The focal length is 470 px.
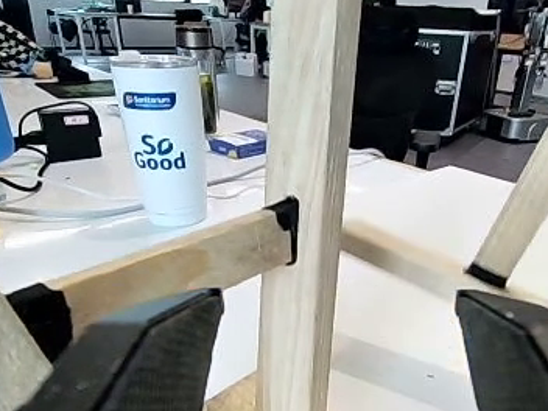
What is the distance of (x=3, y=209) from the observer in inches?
23.33

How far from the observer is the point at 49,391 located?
0.062 meters

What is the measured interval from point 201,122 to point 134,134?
70mm

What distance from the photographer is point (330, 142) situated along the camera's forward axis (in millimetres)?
199

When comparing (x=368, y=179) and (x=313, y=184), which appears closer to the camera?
(x=313, y=184)

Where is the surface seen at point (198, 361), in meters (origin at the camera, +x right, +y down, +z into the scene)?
(-0.014, 0.029, 0.087)

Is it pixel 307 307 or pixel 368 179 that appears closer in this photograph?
pixel 307 307

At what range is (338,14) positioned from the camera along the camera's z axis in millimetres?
189

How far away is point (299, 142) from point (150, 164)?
1.149 ft

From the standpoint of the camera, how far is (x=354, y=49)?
19.9 cm

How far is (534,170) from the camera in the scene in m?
0.236

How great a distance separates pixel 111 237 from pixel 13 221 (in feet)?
0.404

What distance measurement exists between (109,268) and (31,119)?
712 mm

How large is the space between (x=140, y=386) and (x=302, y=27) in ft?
0.545

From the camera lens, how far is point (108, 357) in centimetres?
6.7

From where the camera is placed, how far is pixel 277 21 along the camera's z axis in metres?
0.207

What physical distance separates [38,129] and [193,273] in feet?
2.317

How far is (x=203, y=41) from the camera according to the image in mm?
882

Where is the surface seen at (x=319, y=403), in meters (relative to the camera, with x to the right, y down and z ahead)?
(0.022, 0.099, 0.224)

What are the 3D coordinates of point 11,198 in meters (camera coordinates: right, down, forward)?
(-0.319, -0.004, 0.633)

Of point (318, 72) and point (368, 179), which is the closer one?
point (318, 72)
